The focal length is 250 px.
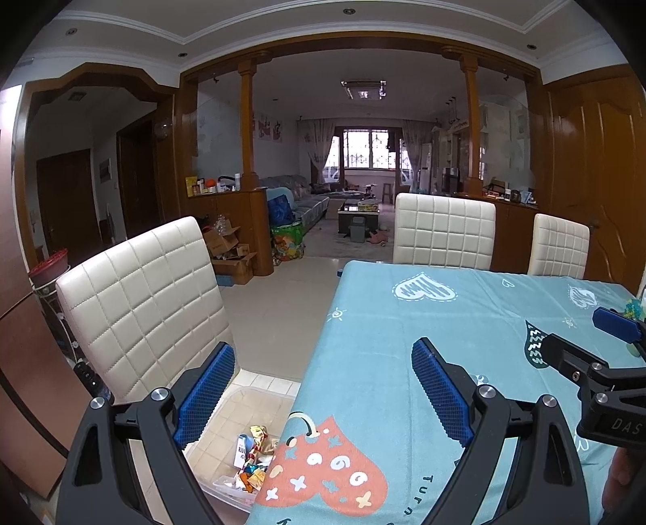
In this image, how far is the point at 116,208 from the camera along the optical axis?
251.0 cm

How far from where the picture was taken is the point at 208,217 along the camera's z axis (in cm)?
229.6

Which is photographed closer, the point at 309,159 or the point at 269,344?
the point at 269,344

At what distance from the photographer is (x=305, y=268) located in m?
2.624

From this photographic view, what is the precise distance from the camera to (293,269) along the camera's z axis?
2.606 meters

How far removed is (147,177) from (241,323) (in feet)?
8.740

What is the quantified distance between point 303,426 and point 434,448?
0.549 ft

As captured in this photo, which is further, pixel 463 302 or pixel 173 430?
pixel 463 302

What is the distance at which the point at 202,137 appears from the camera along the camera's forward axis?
2196 millimetres

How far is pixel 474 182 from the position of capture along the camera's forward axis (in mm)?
1769

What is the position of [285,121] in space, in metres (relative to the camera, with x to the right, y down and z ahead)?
(-0.811, -3.250, 4.504)

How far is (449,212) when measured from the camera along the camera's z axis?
2.604ft

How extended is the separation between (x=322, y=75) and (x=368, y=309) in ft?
12.293

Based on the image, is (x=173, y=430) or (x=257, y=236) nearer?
(x=173, y=430)

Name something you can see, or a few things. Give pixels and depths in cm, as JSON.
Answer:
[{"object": "trash", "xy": [252, 456], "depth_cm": 43.4}]

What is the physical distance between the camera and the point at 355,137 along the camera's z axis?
500.8 cm

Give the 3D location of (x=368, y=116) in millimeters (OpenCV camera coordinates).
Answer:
(1041, -3631, 4804)

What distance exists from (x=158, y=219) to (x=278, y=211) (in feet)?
5.410
